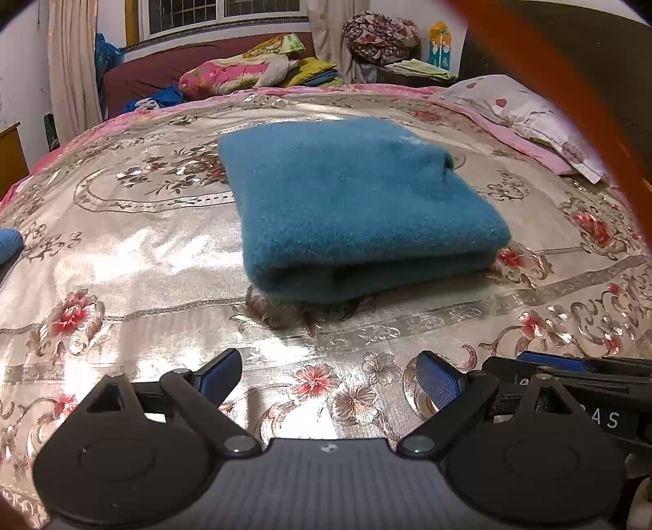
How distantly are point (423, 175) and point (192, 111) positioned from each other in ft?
2.663

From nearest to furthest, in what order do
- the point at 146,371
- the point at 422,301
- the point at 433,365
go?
the point at 433,365, the point at 146,371, the point at 422,301

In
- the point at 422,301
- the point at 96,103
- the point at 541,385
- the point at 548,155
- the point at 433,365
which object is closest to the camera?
the point at 541,385

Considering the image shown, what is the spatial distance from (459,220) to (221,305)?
0.185 m

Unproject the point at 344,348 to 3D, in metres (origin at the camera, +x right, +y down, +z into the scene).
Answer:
(0.010, 0.042, 0.191)

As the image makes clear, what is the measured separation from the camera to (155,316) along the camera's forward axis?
20.4 centimetres

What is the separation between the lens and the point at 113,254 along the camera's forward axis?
24.9cm

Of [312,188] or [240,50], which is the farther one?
[240,50]

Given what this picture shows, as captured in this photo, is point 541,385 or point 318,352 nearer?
point 541,385

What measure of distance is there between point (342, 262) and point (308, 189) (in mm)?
58

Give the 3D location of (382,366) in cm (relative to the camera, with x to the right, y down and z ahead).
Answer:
(3.4, 5.2, 18.1)

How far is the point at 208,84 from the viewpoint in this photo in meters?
1.369

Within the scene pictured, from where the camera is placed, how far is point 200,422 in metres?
0.066

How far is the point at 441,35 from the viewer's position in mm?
1325

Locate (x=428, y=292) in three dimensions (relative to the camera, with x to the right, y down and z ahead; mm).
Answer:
(78, 8, 227)

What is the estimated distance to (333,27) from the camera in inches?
60.85

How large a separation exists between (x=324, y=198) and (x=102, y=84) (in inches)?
101.03

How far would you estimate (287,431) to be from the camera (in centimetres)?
14.9

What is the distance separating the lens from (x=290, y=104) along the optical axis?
2.283ft

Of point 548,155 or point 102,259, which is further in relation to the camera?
point 548,155

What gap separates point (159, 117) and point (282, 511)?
106.8cm

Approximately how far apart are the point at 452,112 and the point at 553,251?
0.745 m

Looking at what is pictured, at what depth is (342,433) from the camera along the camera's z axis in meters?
0.150
